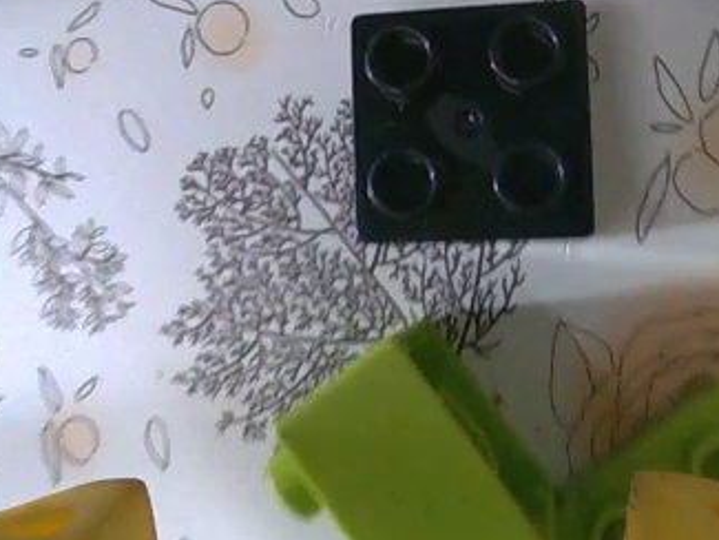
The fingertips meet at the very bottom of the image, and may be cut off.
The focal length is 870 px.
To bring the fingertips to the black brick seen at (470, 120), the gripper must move 11 millimeters right, 32 millimeters up and 37 millimeters forward.
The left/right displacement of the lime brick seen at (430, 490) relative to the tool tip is 5 millimeters right.
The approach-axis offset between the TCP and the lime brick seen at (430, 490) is 6 millimeters.
